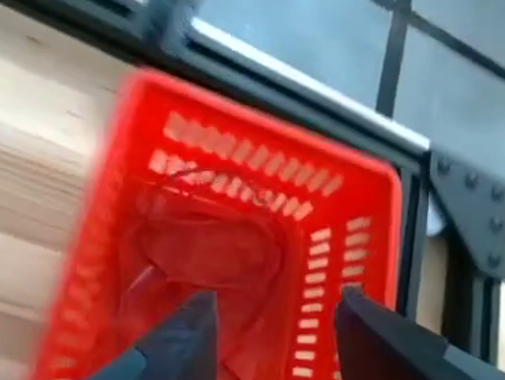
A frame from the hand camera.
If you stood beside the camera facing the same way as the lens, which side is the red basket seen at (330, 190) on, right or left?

right

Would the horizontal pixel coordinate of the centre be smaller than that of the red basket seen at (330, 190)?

yes

